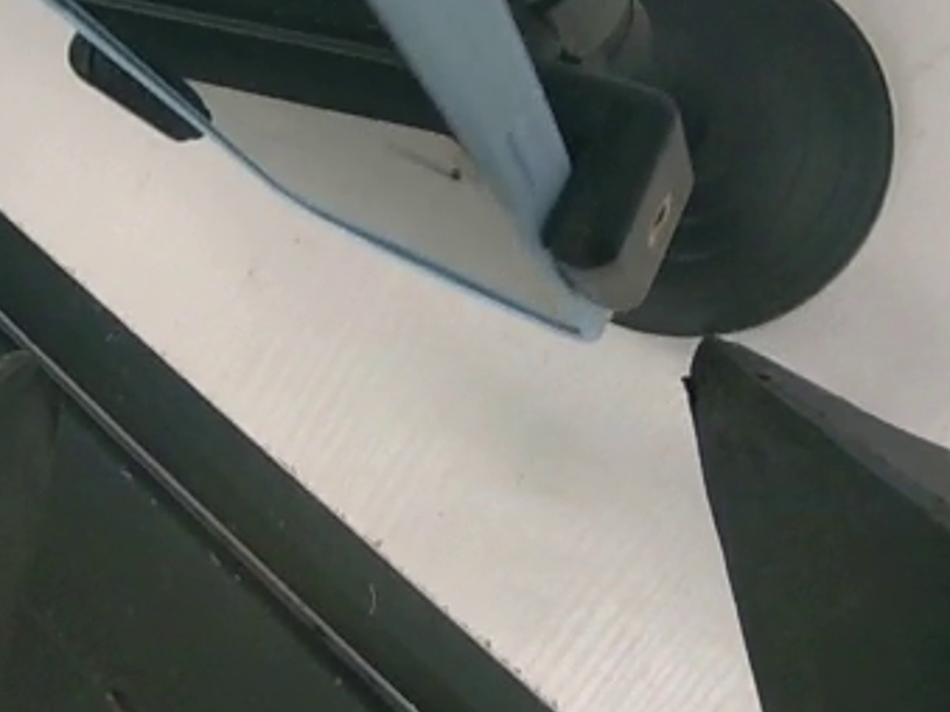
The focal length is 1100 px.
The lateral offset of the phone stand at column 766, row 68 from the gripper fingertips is 108 mm to the right.
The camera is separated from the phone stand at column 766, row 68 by 302 mm.
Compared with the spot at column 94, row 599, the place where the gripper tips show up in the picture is higher.
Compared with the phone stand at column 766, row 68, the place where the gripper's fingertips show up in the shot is lower.
